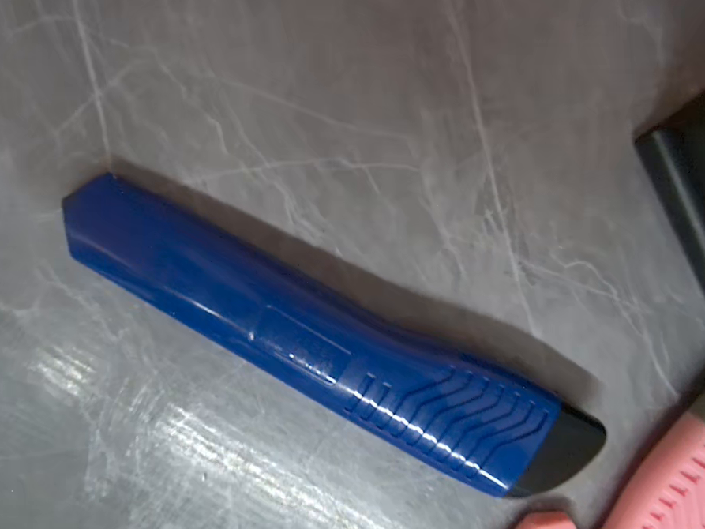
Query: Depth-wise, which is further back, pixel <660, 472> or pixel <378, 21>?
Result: pixel <660, 472>
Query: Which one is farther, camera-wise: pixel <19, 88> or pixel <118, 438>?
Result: pixel <118, 438>
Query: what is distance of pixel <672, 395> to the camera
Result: 166 millimeters
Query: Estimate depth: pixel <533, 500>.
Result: 170 millimeters
